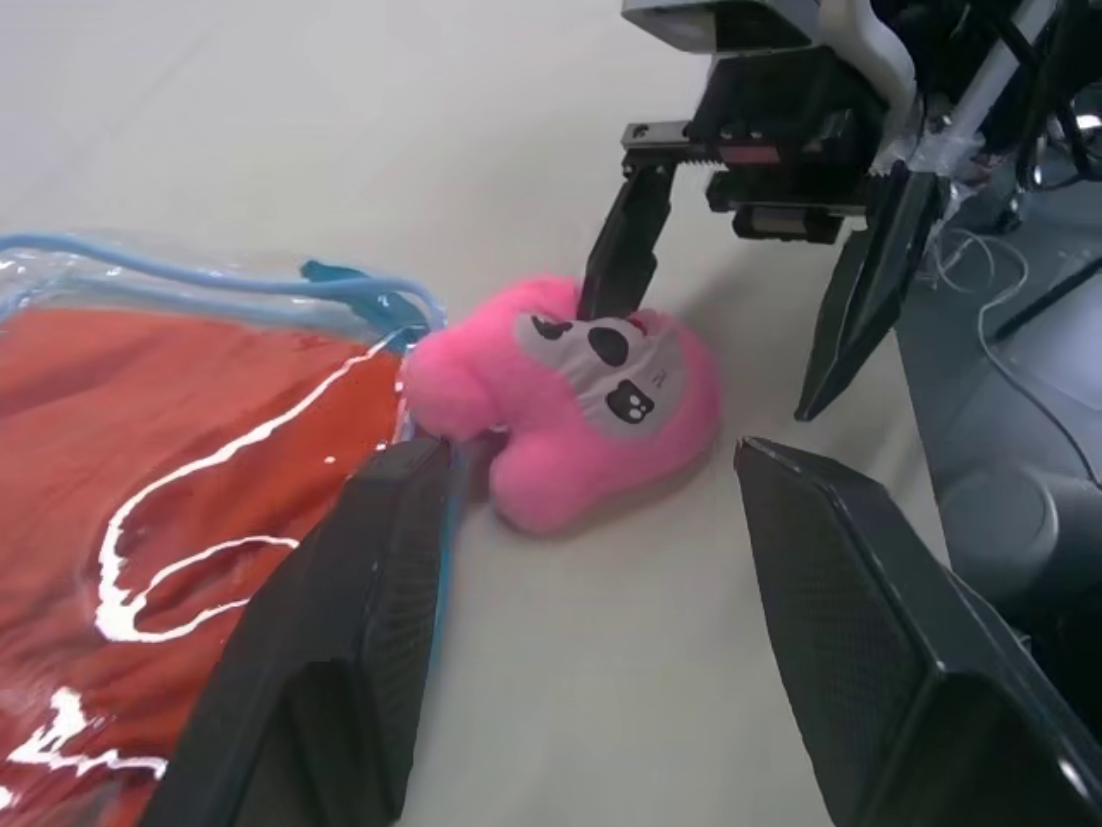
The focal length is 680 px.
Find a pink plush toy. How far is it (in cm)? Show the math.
Position in the image: (606, 404)
Endpoints: (511, 287), (614, 492)
Size in the image = sqrt((614 - 511)^2 + (492 - 287)^2) = 229 px
True size: about 8.1 cm
Depth = focal length * true size / size in the image = 680 * 8.1 / 229 = 24.1 cm
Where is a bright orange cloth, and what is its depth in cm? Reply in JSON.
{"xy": [166, 440], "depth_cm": 23.1}
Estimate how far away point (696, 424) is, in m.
0.239
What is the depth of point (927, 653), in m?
0.058
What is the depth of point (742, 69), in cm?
19.6
